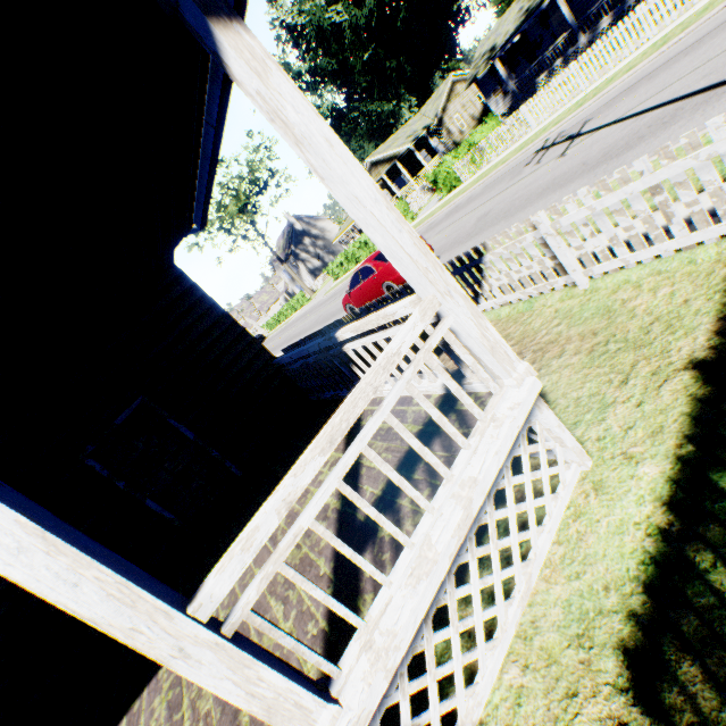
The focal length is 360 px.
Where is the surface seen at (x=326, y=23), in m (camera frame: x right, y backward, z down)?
(-5.31, -53.50, -49.95)

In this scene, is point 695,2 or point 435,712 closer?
point 435,712

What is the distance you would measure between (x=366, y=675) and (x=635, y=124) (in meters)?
11.5

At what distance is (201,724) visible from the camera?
2747 mm

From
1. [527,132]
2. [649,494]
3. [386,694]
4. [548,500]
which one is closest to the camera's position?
[386,694]

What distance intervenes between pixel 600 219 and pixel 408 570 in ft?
14.6

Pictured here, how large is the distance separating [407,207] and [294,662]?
93.7 feet

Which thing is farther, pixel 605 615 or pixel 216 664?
pixel 605 615

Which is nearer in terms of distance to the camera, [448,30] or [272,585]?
[272,585]

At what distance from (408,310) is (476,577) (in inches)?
80.4

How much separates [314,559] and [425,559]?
1404 millimetres

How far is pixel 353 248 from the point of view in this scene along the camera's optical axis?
33.5 metres

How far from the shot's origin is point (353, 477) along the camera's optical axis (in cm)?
380

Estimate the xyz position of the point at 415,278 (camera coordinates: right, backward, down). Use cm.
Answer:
(38, -260, -60)

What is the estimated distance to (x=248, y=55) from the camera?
210 centimetres

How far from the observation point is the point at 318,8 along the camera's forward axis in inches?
2125

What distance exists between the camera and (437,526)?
93.4 inches

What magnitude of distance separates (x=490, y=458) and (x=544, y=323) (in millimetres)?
3458

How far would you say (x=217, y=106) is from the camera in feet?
10.8

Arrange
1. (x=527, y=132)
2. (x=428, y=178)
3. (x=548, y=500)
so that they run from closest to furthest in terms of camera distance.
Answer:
(x=548, y=500) < (x=527, y=132) < (x=428, y=178)

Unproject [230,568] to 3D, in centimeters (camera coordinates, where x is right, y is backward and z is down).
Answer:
(-66, -181, 102)

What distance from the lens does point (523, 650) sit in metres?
2.51

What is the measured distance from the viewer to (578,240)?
4.66m
